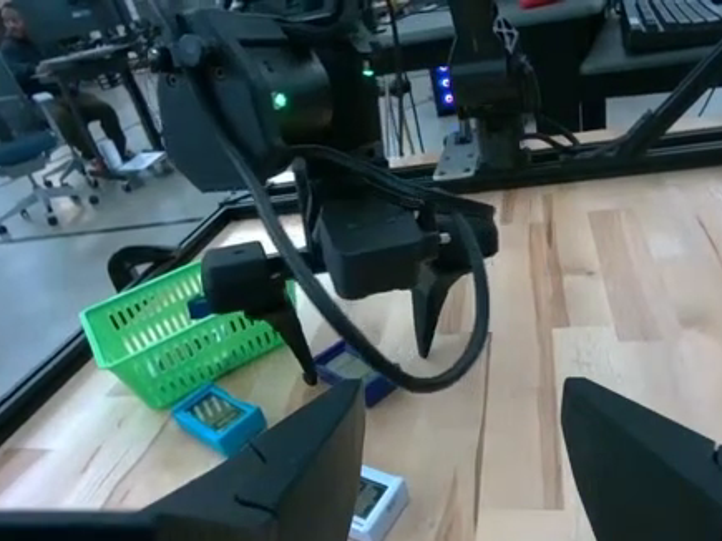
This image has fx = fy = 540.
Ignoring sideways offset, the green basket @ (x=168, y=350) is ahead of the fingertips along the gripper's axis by 24.6 centimeters.
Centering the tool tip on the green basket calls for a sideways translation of 18.7 centimeters to the left.
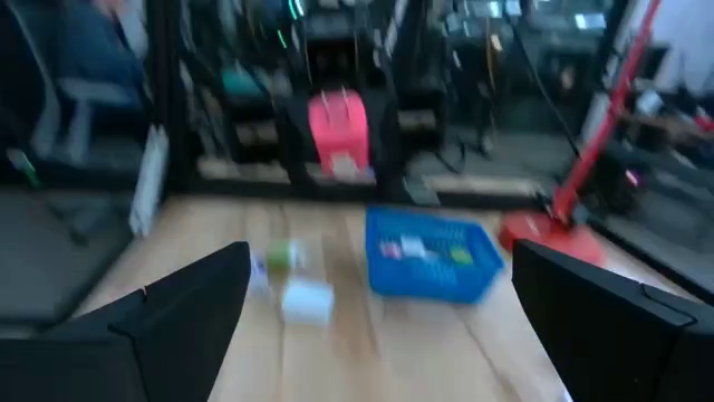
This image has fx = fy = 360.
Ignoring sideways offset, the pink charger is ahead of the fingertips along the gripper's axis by 12.0 centimeters.
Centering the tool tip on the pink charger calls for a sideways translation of 1.5 centimeters to the left.
